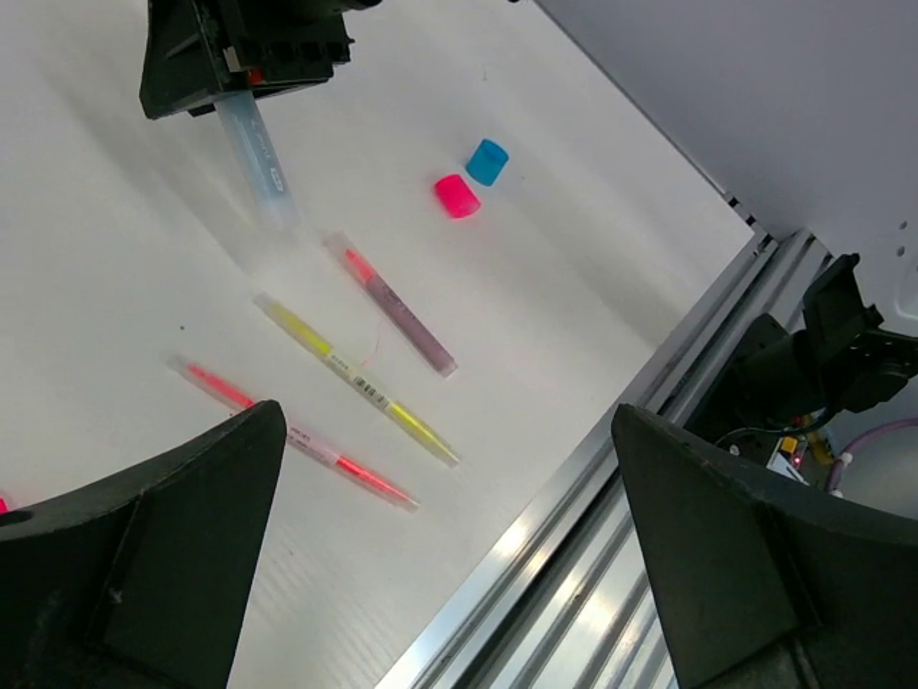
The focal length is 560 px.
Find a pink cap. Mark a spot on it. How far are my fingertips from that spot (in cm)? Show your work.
Where the fingertips would meet: at (453, 422), depth ≈ 14.9 cm
Pink cap: at (456, 197), depth ≈ 42.6 cm
Ahead = object depth - fingertip depth = 42.6 - 14.9 = 27.7 cm
Right of the fingertips ≈ -0.1 cm
Down from the fingertips ≈ -13.5 cm
Total distance = √(ahead² + right² + down²) = √(27.7² + (-0.1)² + (-13.5)²) = 30.8 cm
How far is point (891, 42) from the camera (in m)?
0.546
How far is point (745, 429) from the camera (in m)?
0.448
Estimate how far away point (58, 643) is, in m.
0.066
